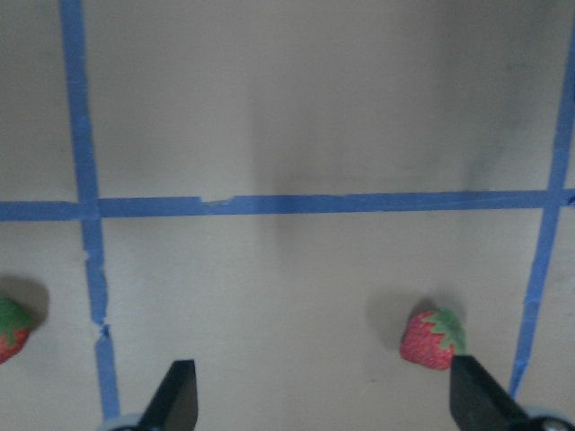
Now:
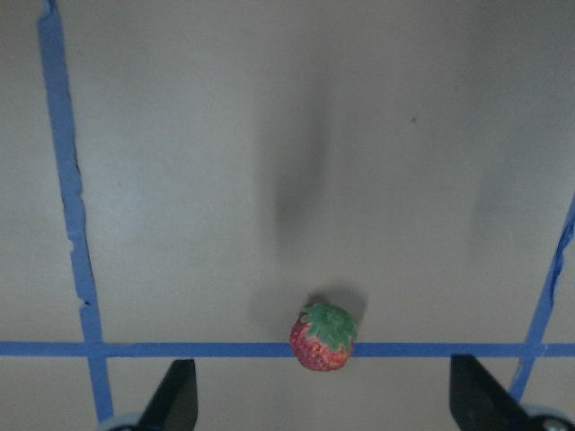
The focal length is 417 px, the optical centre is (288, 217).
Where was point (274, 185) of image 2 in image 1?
out of view
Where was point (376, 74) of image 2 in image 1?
[344, 364]
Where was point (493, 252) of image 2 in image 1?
out of view
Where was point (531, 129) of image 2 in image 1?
hidden
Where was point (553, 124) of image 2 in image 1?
hidden
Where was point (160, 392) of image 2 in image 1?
on the gripper
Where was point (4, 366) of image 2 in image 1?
out of view
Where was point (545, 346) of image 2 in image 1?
out of view
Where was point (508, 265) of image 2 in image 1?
out of view
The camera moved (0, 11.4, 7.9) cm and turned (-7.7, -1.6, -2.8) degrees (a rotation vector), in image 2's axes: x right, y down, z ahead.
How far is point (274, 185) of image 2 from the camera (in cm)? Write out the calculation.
Match in image 1: out of view, so can't triangulate
Depth by eye ≈ 18.7 cm
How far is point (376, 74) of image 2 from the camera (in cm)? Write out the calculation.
Match in image 1: (344, 364)
Lens distortion: small
Corrected for the turn = (344, 364) rotated by (7.7, 1.6, 2.8) degrees = (348, 307)
Disparity in y = 307 - 74 = 233 px
Pixels from centre = 307 - 217 = 90 px
Depth = (focal length · move down - pixels from centre · move ahead) / disparity = (417 · 11.4 - 90 · 7.9) / 233 = (4753.8 - 711) / 233 = 4042.8 / 233 = 17.4 cm
